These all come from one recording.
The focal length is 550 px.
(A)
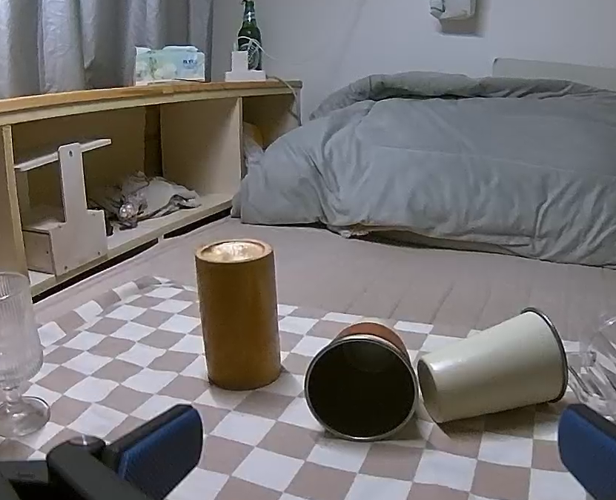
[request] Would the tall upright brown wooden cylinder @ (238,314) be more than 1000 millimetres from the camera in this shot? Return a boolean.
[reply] false
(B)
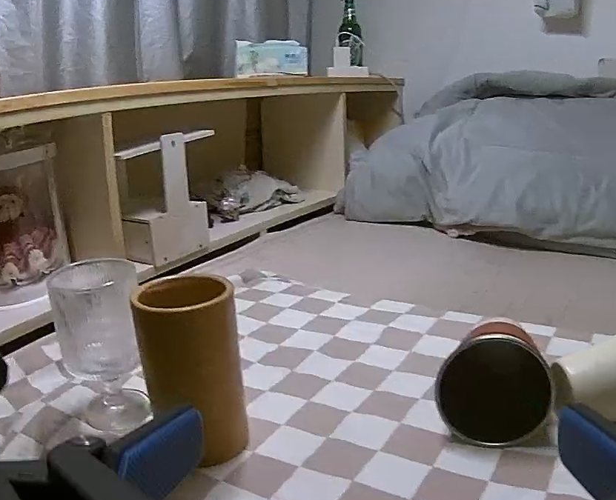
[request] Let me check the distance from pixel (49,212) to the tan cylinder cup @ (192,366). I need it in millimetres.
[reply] 548 millimetres
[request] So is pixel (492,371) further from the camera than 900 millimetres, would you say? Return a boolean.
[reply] false
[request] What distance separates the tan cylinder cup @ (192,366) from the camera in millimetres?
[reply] 348 millimetres
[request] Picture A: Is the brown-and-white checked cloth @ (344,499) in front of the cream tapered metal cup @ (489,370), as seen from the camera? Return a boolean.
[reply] true
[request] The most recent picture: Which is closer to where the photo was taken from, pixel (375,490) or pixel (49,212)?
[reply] pixel (375,490)
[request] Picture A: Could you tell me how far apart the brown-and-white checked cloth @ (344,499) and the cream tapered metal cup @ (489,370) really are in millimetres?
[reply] 152 millimetres
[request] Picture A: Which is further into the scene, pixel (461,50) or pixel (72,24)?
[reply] pixel (461,50)
